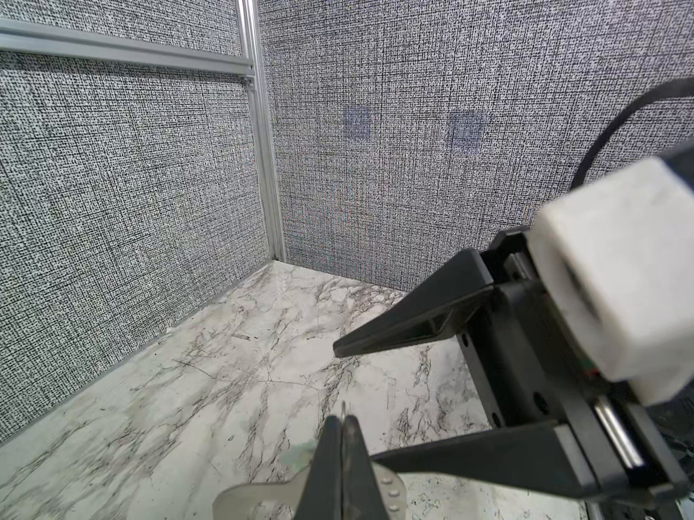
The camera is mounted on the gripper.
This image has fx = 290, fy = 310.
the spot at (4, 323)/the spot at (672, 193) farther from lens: The spot at (4, 323).
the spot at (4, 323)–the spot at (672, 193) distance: 664 mm.
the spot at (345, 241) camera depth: 810 mm.
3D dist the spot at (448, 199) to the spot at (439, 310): 570 mm.
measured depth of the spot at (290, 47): 673 mm.
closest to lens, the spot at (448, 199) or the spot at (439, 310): The spot at (439, 310).
